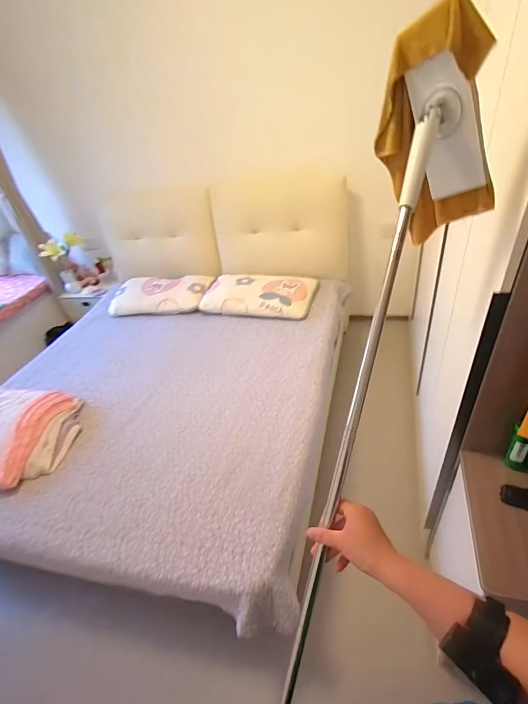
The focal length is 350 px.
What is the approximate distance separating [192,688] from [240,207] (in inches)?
97.40

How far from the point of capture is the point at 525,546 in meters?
0.684

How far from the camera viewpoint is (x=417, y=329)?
2.356m

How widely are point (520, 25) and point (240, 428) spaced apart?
4.569ft

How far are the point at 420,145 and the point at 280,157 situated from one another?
189.3cm

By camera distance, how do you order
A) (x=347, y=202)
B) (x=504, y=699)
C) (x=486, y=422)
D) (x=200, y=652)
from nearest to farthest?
(x=504, y=699)
(x=486, y=422)
(x=200, y=652)
(x=347, y=202)

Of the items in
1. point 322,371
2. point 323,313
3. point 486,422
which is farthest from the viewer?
point 323,313

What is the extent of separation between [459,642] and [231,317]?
202.3 centimetres

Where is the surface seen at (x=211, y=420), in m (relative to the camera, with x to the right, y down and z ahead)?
(-0.234, 0.319, 1.578)

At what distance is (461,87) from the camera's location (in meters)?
0.542

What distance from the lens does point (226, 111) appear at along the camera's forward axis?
2.225 m

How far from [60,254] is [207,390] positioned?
161.6 cm

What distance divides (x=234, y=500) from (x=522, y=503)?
882 mm

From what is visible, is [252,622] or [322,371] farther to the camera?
[322,371]

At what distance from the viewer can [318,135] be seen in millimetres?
2163

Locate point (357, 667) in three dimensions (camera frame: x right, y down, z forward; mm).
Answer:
(319, 1084, 1073)

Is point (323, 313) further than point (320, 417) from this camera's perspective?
Yes

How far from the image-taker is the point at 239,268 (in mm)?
2554

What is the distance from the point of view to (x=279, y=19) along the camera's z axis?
207.7 cm

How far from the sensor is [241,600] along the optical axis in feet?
3.187

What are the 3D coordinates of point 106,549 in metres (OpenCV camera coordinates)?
(-0.534, 0.679, 1.167)

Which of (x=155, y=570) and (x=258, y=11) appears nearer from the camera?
(x=155, y=570)

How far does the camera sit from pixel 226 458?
4.498 feet
